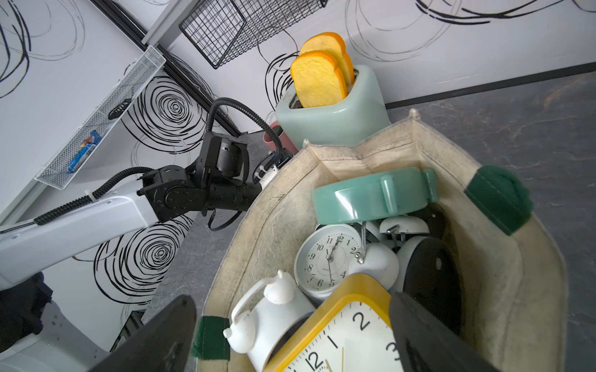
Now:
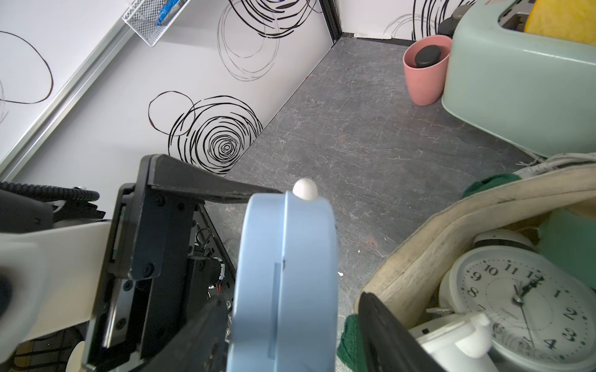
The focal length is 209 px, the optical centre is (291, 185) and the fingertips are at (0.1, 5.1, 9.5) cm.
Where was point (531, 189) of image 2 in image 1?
[283, 186]
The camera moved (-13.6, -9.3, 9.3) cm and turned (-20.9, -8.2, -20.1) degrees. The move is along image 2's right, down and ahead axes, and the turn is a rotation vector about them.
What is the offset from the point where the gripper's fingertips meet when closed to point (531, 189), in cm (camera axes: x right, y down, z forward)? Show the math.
In image 1: (283, 186)
Lens distortion: small
Without the rotation = (283, 186) rotated by (20.9, 8.2, 20.1) degrees = (327, 110)
Parallax in x = 327 - 531 = -204 px
Pixels from centre = 327 - 291 = 36 px
Depth = (focal length * move right - pixels from centre * move ahead) / parallax = (209 * (-13.6) - 36 * 9.3) / (-204) = (-2842.4 - 334.8) / (-204) = -3177.2 / (-204) = 15.6 cm
Right of the camera = (x - centre x) * depth / focal length = (531 - 291) * 15.6 / 209 = 17.9 cm
Down from the camera = (y - centre y) * depth / focal length = (189 - 185) * 15.6 / 209 = 0.3 cm
From the fingertips = (right, down, depth) - fingertips = (17.9, 0.3, 15.6) - (0.1, 5.1, 9.5) = (17.8, -4.8, 6.1) cm
Between the fingers? no
